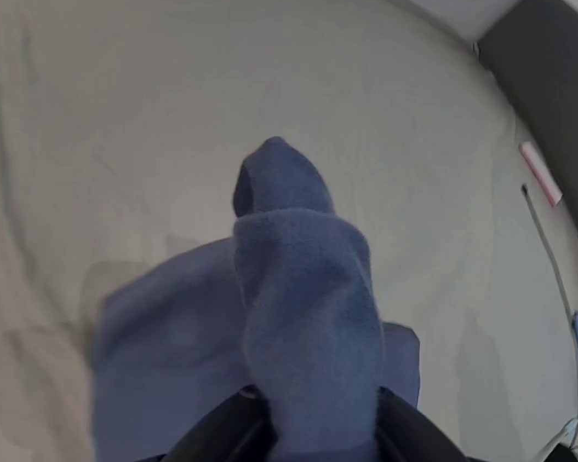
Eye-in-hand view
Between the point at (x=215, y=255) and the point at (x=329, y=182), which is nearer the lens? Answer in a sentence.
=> Out of the point at (x=329, y=182) and the point at (x=215, y=255), closest to the camera is the point at (x=215, y=255).
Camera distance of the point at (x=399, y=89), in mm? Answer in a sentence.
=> Judging by eye, the point at (x=399, y=89) is 507 mm from the camera.
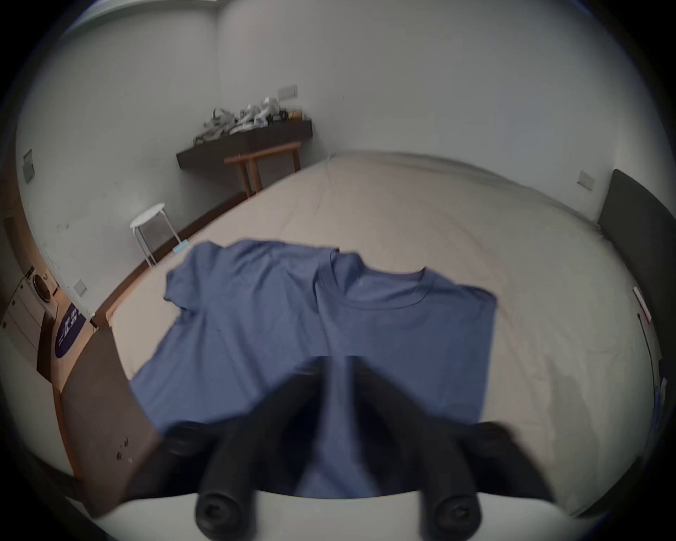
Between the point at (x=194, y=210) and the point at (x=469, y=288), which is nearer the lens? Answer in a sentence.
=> Out of the point at (x=469, y=288) and the point at (x=194, y=210), closest to the camera is the point at (x=469, y=288).
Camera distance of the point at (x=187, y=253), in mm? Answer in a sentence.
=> Judging by eye, the point at (x=187, y=253) is 381 mm from the camera.
